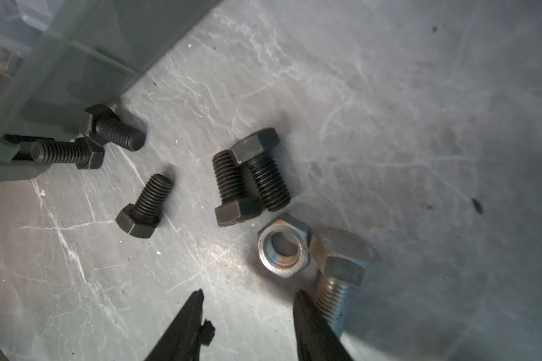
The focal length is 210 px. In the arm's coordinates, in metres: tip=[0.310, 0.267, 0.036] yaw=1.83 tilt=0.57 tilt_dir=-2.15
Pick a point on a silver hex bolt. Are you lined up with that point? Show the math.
Silver hex bolt: pixel (338, 269)
Going straight down, the gripper lands at: (262, 278)
Error right in the image ≈ 0.038 m
Error up in the image ≈ 0.021 m
Image right, in the arm's axes = (cos(yaw), sin(yaw)) = (cos(1.83), sin(1.83)) = (-0.256, 0.967)
Image up, in the arm's axes = (-sin(yaw), cos(yaw)) = (-0.967, -0.256)
Move = error right * image right + error up * image up = 0.038 * (-0.256, 0.967) + 0.021 * (-0.967, -0.256) = (-0.030, 0.031) m
New position = tip + move = (0.310, 0.267) + (-0.030, 0.031) = (0.280, 0.298) m
Length of the move = sqrt((-0.030)^2 + 0.031^2) = 0.043 m
Lined up (within 0.02 m)? 0.043 >= 0.02, so no
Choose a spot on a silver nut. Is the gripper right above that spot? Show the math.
Silver nut: pixel (283, 250)
Going straight down, the gripper lands at: (262, 278)
Error right in the image ≈ 0.012 m
Error up in the image ≈ 0.017 m
Image right, in the arm's axes = (cos(yaw), sin(yaw)) = (cos(1.83), sin(1.83)) = (-0.256, 0.967)
Image up, in the arm's axes = (-sin(yaw), cos(yaw)) = (-0.967, -0.256)
Move = error right * image right + error up * image up = 0.012 * (-0.256, 0.967) + 0.017 * (-0.967, -0.256) = (-0.020, 0.007) m
New position = tip + move = (0.310, 0.267) + (-0.020, 0.007) = (0.290, 0.274) m
Length of the move = sqrt((-0.020)^2 + 0.007^2) = 0.021 m
Lined up (within 0.02 m)? 0.021 >= 0.02, so no
